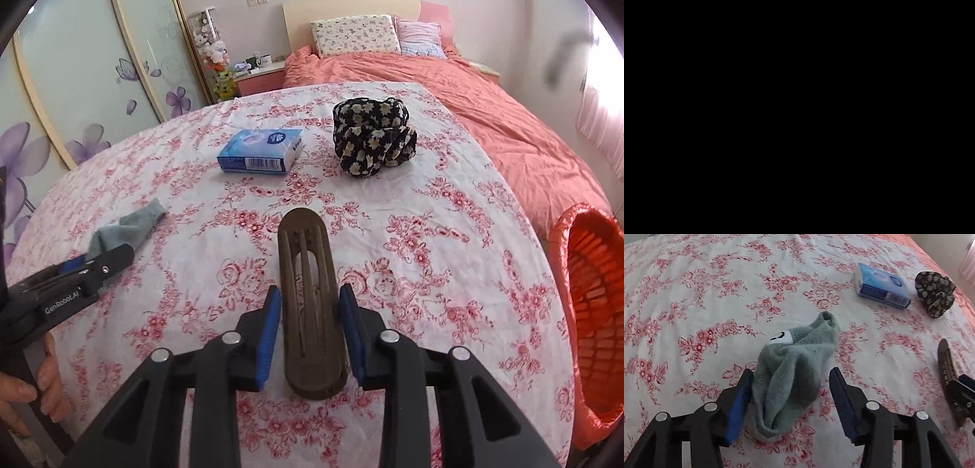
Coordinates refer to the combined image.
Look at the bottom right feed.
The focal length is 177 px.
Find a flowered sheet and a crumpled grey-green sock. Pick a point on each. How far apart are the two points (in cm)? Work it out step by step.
Flowered sheet: at (678, 313), depth ≈ 15.6 cm
Crumpled grey-green sock: at (790, 348), depth ≈ 10.3 cm
Offset in the image plane ≈ 12.1 cm
Depth offset = 15.6 - 10.3 = 5.3 cm
Straight-line distance = sqrt(offset in the image plane^2 + depth offset^2) = sqrt(12.1^2 + 5.3^2) = 13.2 cm
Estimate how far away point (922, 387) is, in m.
0.135
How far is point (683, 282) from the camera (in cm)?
18.6
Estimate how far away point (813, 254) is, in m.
0.250
